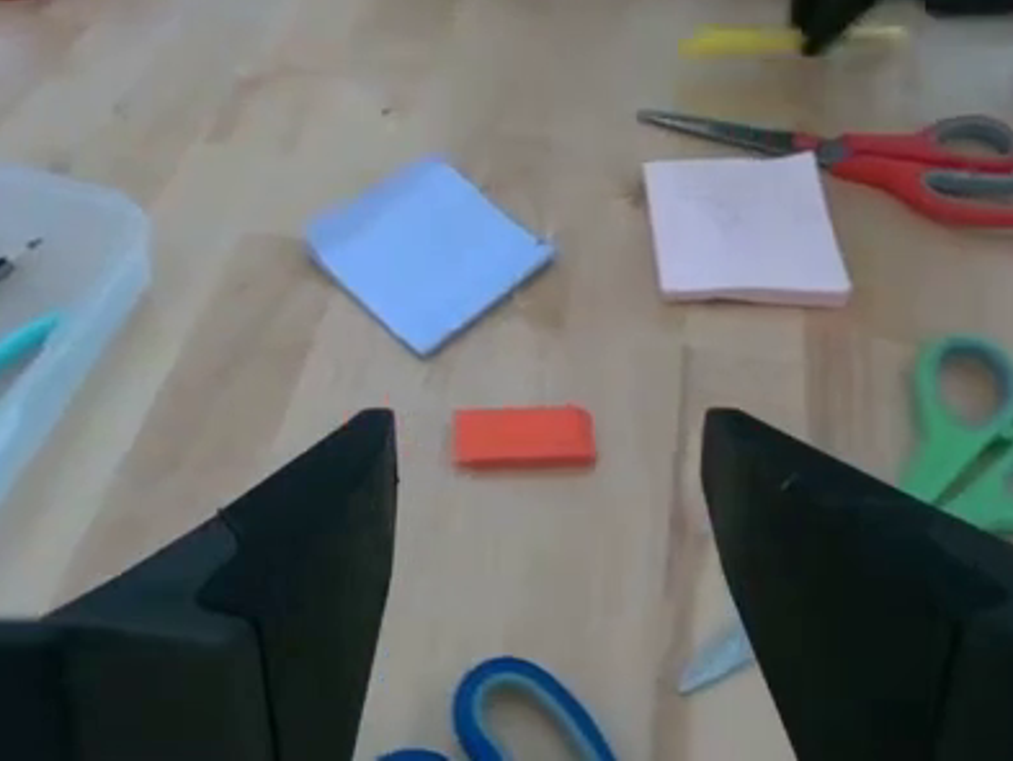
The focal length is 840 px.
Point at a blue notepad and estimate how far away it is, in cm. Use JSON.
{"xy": [424, 248], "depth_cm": 34.7}
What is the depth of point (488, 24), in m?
0.463
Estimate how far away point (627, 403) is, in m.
0.308
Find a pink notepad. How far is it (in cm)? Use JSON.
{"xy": [738, 207], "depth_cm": 35.8}
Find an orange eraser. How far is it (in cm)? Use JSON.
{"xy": [519, 437], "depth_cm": 29.1}
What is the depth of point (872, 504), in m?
0.077
